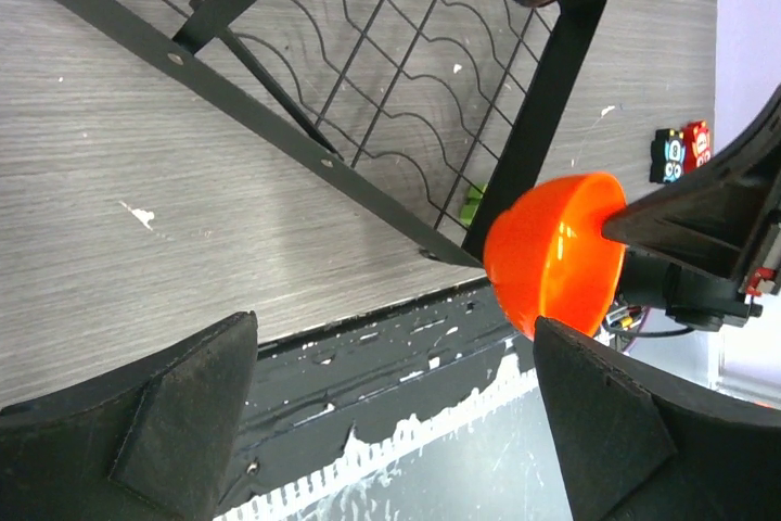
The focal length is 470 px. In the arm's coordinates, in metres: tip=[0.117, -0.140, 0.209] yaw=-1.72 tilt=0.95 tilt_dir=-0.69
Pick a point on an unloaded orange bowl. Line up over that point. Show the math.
Unloaded orange bowl: pixel (570, 263)
Spot straight below the gripper: (223, 264)
Gap right in the picture: about 0.196 m
Gap up in the picture: about 0.000 m
Picture right, in the arm's axes = (cos(yaw), sin(yaw)) = (cos(-1.72), sin(-1.72)) = (-0.149, -0.989)
Picture up, in the arm's axes = (-sin(yaw), cos(yaw)) = (0.989, -0.149)
Move = gap right * picture right + gap up * picture up = 0.196 * (-0.149, -0.989) + 0.000 * (0.989, -0.149) = (-0.029, -0.194) m
Target = tip + move = (0.117, -0.140) + (-0.029, -0.194) = (0.088, -0.334) m
Length of the move = sqrt((-0.029)^2 + (-0.194)^2) = 0.196 m
Lined up before the move (within 0.02 m)? 0.196 >= 0.02, so no
